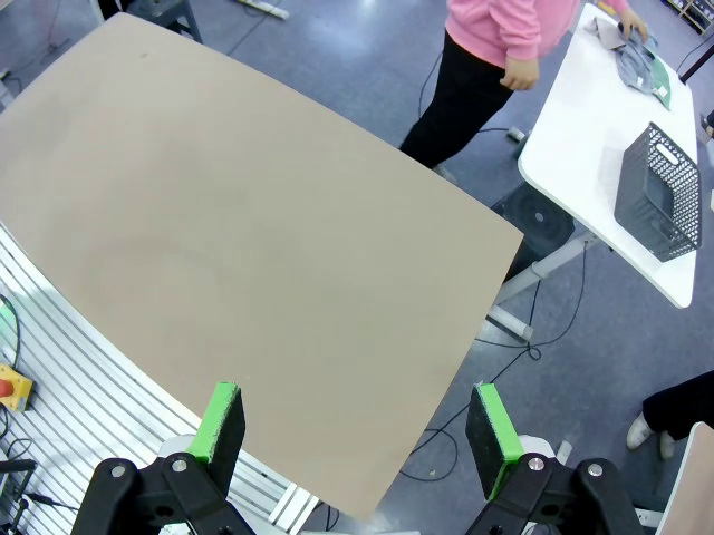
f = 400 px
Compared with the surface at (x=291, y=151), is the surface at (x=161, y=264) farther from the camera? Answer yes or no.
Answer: no
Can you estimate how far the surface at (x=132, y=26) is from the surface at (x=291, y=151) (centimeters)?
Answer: 63.4 centimeters
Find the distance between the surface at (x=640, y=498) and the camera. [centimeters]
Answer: 145.7 centimeters
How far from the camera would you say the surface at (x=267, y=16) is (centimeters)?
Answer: 206.5 centimeters
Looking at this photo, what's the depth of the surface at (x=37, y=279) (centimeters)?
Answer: 69.4 centimeters
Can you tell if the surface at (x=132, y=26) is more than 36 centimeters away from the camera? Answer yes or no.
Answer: yes
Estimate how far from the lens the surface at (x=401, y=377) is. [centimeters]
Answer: 62.4 centimeters
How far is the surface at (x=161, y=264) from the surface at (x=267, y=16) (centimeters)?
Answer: 214.9 centimeters
